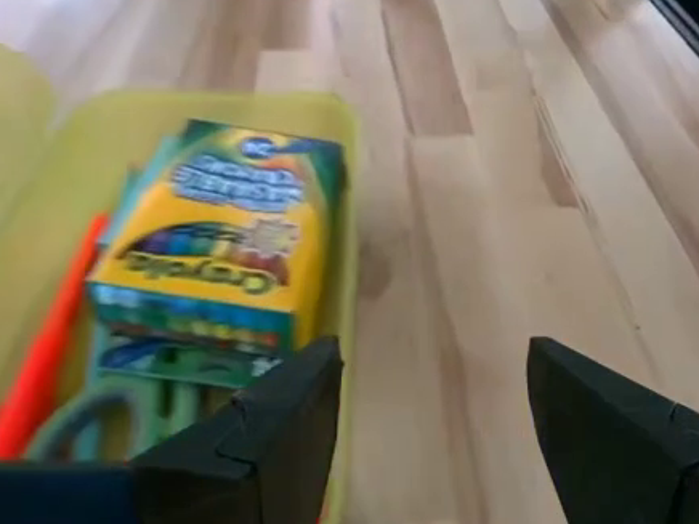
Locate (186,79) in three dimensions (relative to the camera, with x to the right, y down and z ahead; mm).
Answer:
(-105, -119, 351)

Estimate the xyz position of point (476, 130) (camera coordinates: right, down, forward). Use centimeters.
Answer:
(7.7, -7.9, 30.9)

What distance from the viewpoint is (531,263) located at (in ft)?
0.792

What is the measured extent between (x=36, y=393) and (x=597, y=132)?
31.3 centimetres

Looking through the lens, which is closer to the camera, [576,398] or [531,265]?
[576,398]

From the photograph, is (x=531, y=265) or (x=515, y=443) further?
(x=531, y=265)

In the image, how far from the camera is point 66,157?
0.303m

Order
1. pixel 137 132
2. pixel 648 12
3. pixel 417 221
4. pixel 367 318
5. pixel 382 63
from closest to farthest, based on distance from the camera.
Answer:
pixel 367 318
pixel 417 221
pixel 137 132
pixel 382 63
pixel 648 12

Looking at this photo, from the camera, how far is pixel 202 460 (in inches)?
2.33

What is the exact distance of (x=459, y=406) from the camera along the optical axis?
198mm

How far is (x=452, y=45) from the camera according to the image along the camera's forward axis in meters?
0.374

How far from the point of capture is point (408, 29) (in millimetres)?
389

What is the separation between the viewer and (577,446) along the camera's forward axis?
0.079m

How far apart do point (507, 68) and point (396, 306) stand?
218 mm

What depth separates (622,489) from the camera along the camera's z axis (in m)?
0.067

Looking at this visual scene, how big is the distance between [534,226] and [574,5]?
0.874ft

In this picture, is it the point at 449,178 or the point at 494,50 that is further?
the point at 494,50

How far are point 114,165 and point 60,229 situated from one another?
0.049 m

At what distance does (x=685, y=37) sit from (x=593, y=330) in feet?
0.978

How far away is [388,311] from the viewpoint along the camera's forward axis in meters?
0.228

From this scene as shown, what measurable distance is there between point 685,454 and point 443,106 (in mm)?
295

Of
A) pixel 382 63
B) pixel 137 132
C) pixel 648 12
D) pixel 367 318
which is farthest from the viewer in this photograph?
pixel 648 12

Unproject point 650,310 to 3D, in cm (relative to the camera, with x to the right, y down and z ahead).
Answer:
(13.6, 2.2, 22.2)
